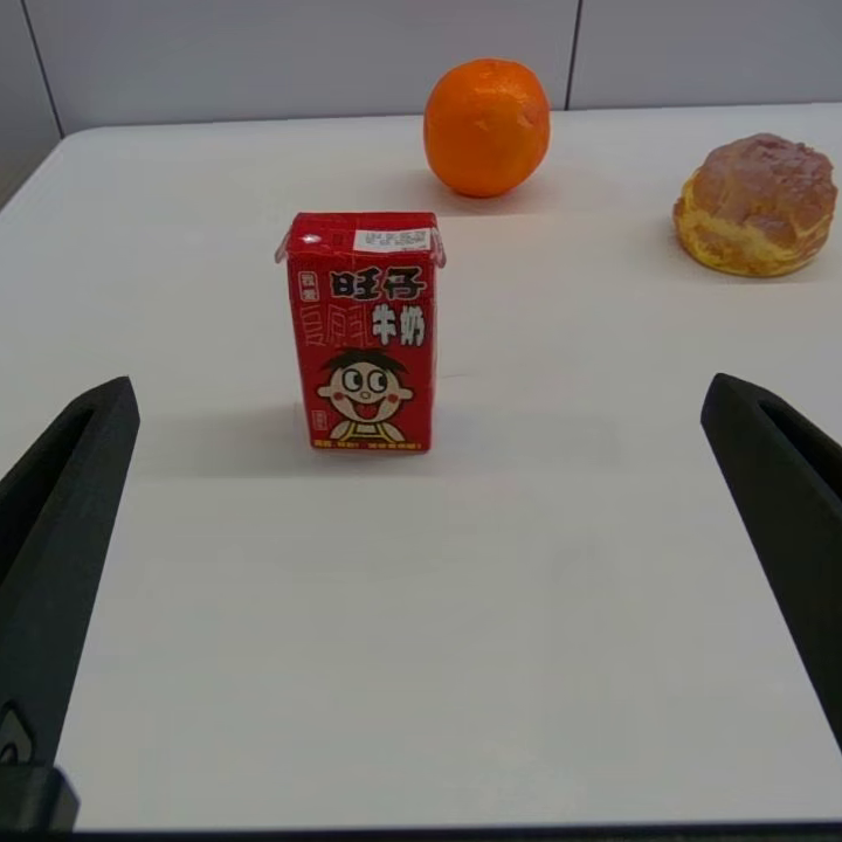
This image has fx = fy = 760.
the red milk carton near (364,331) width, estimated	4.8 centimetres.
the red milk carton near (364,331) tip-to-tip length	8.9 centimetres.
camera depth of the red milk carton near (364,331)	26.1 centimetres.
